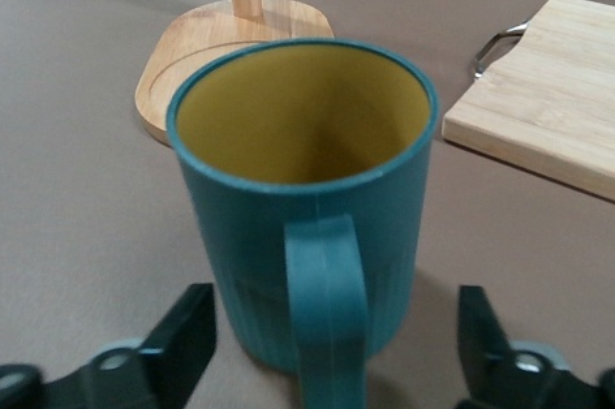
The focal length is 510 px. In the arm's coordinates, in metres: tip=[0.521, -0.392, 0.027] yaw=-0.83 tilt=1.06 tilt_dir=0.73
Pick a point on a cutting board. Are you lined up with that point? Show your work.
Cutting board: pixel (567, 108)
Where the gripper would land if lowered straight down: (336, 321)
Error right in the picture ≈ 0.132 m
Error up in the picture ≈ 0.156 m
Picture right, in the arm's axes = (cos(yaw), sin(yaw)) = (cos(-0.83), sin(-0.83)) = (0.675, -0.738)
Picture up, in the arm's axes = (-sin(yaw), cos(yaw)) = (0.738, 0.675)
Move = error right × picture right + error up × picture up = 0.132 × (0.675, -0.738) + 0.156 × (0.738, 0.675) = (0.204, 0.008) m
Target = tip + move = (0.521, -0.392) + (0.204, 0.008) = (0.725, -0.384) m
Distance to move = √(0.204² + 0.008²) = 0.204 m
Lined up (within 0.02 m)? 0.204 ≥ 0.02, so no
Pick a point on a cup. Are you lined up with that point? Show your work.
Cup: pixel (301, 137)
Where the gripper would land if lowered straight down: (336, 321)
Error right in the picture ≈ -0.016 m
Error up in the picture ≈ 0.070 m
Picture right, in the arm's axes = (cos(yaw), sin(yaw)) = (cos(-0.83), sin(-0.83)) = (0.675, -0.738)
Picture up, in the arm's axes = (-sin(yaw), cos(yaw)) = (0.738, 0.675)
Move = error right × picture right + error up × picture up = -0.016 × (0.675, -0.738) + 0.070 × (0.738, 0.675) = (0.041, 0.059) m
Target = tip + move = (0.521, -0.392) + (0.041, 0.059) = (0.562, -0.333) m
Distance to move = √(0.041² + 0.059²) = 0.072 m
Lined up (within 0.02 m)? 0.072 ≥ 0.02, so no
